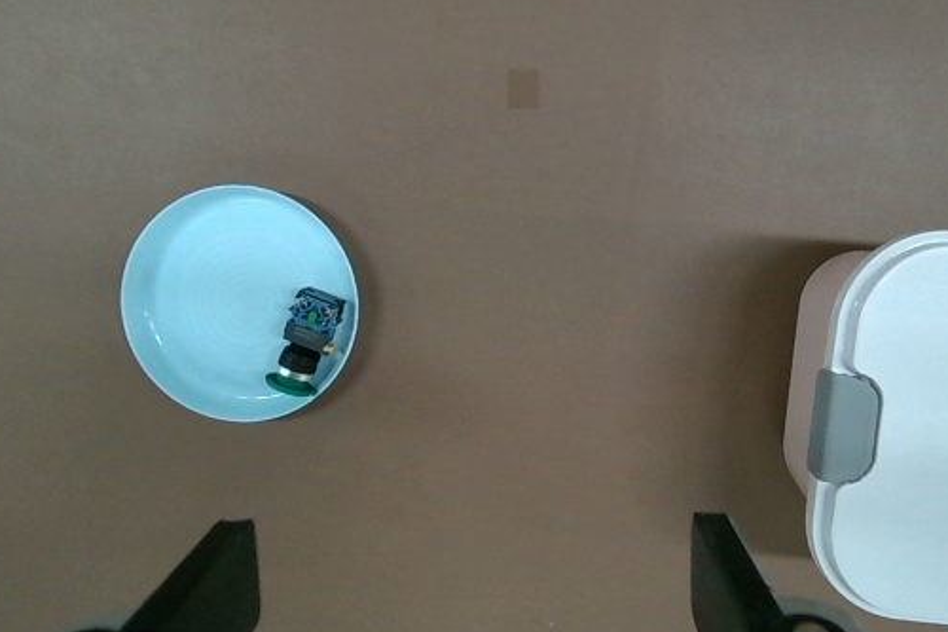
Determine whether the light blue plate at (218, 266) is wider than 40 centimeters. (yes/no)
No.
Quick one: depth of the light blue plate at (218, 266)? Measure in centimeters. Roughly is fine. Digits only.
58
